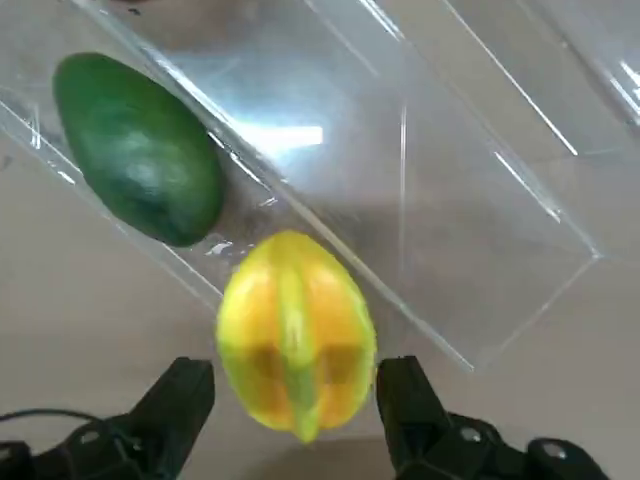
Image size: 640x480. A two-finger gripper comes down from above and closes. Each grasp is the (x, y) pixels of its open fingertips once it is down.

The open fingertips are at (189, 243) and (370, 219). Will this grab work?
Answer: No

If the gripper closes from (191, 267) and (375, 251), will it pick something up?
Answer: No

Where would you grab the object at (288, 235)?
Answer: [[205, 340], [383, 313]]

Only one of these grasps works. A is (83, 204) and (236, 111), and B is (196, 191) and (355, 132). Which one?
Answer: A

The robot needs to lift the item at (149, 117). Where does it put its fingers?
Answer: [[82, 182], [227, 114]]

